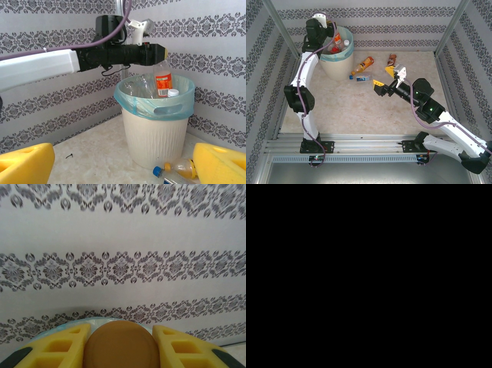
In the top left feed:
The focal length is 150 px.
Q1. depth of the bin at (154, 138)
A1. approx. 48.1 cm

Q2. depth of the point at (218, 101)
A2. approx. 58.6 cm

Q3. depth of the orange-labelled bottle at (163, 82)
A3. approx. 49.5 cm

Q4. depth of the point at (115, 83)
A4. approx. 94.4 cm

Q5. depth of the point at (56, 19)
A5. approx. 64.3 cm

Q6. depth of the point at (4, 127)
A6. approx. 62.2 cm

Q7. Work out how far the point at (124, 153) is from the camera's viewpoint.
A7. approx. 63.7 cm

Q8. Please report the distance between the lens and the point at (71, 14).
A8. approx. 67.7 cm

